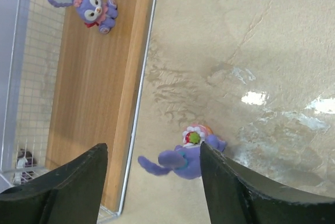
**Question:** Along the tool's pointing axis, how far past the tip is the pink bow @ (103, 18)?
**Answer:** 20 cm

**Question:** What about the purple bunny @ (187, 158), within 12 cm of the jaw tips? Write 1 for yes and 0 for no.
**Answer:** 1

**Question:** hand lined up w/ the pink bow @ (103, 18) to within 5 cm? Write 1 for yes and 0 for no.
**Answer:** 0

